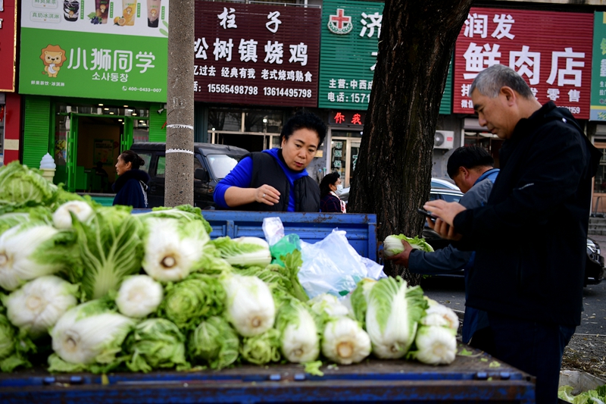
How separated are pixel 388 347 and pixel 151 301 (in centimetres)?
100

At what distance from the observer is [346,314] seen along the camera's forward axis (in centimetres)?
236

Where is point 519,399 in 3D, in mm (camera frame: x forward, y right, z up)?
(1926, 824, -751)

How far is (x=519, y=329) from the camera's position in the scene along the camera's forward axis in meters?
2.50

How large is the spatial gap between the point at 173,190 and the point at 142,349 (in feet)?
10.2

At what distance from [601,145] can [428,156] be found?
16917 mm

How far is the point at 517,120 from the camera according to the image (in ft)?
8.68

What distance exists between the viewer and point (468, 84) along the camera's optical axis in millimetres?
17328

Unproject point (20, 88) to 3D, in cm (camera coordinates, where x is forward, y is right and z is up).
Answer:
(1527, -853, 343)

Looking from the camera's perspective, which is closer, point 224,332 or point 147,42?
point 224,332

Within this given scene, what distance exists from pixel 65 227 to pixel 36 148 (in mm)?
15529

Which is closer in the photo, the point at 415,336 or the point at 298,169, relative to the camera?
the point at 415,336

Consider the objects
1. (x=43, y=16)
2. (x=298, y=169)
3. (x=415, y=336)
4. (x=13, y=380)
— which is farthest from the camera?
(x=43, y=16)

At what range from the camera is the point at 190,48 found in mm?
4953

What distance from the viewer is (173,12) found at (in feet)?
16.1

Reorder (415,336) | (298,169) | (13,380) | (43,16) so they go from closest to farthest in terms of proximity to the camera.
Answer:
(13,380), (415,336), (298,169), (43,16)

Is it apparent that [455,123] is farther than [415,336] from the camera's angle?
Yes

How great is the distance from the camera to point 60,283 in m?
2.05

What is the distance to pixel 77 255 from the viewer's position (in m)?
2.08

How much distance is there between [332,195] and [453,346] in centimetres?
541

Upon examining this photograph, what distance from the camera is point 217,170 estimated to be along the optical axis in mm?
10328

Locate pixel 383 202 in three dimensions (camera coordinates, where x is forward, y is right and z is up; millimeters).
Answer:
(4695, 750, -7)

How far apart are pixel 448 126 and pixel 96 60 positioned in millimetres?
11883
